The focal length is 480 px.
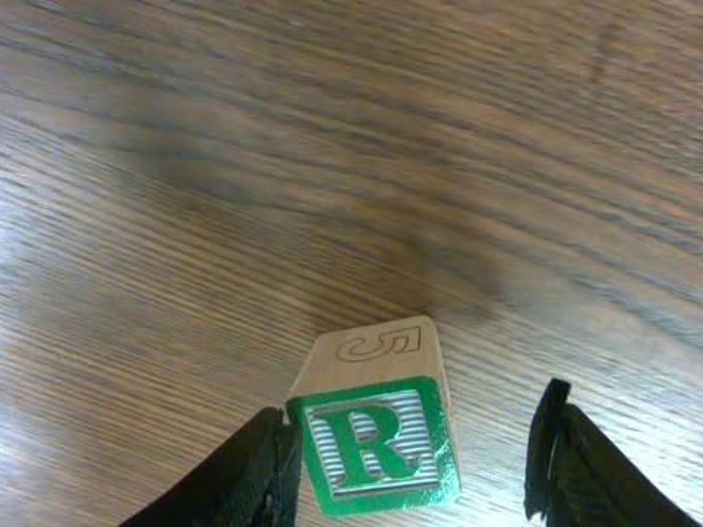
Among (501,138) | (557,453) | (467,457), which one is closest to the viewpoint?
(557,453)

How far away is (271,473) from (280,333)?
0.05 meters

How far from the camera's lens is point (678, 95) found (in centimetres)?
9.5

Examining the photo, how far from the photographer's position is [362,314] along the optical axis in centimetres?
12.0

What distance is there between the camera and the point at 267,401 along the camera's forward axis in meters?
0.13

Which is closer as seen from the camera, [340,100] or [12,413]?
[340,100]

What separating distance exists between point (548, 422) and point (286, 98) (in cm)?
8.6

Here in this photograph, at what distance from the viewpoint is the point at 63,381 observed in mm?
138

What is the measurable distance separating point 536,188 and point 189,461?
0.398ft

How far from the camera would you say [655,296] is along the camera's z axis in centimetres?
10.8

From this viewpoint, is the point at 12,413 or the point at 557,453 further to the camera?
the point at 12,413

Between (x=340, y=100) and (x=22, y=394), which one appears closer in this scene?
(x=340, y=100)

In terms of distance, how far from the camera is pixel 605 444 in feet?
0.23

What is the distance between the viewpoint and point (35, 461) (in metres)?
0.15

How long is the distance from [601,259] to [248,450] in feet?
0.28

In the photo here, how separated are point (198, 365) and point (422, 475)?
0.230ft

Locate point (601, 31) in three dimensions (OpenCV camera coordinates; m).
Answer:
(0.052, -0.048, 0.094)

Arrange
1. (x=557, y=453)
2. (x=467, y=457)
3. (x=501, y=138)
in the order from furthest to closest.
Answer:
(x=467, y=457) > (x=501, y=138) > (x=557, y=453)

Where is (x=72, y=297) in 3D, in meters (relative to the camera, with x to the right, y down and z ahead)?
(-0.073, 0.009, 0.130)

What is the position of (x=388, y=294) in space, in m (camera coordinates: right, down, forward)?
(0.009, 0.008, 0.117)

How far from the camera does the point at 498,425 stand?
12.3 centimetres

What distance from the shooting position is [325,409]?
8.7cm

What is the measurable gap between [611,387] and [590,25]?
0.280 feet
